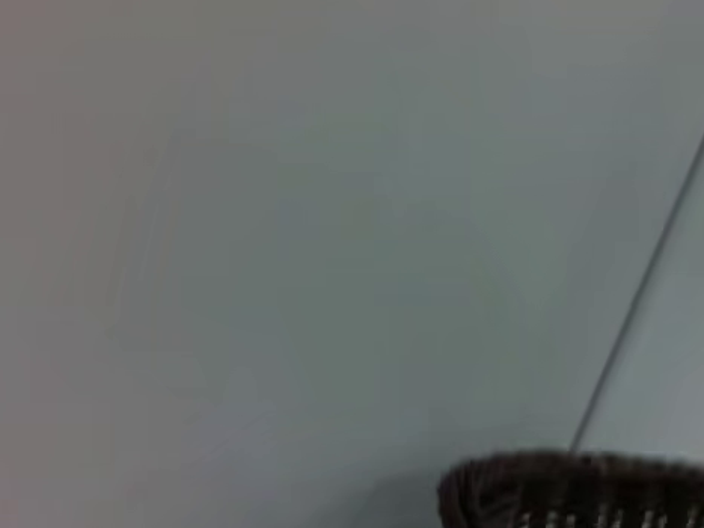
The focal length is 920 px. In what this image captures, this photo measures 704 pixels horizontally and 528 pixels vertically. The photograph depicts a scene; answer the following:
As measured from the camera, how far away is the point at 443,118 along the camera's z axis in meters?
0.337

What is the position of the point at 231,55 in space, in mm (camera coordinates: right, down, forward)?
(-37, -64, 285)

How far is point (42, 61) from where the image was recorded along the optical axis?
0.265 metres

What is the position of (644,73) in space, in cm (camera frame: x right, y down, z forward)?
(12.0, -7.8, 38.0)

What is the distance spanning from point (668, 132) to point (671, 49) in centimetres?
3.9

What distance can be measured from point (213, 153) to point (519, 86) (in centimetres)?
12.1

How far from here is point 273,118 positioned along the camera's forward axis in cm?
30.4

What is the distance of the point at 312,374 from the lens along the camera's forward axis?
0.390 metres

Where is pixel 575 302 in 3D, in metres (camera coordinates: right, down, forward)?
(0.108, 0.019, 0.445)

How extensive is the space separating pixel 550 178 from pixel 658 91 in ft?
0.196

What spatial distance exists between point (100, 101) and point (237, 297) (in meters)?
0.096

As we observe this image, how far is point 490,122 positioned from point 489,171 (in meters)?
0.021

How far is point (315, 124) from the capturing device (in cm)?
31.3

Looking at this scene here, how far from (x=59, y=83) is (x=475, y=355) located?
0.235 metres

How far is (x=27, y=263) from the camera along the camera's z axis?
0.297 metres

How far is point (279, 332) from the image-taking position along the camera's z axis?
0.367 meters

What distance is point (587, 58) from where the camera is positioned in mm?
359

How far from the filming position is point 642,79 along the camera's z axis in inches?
14.99
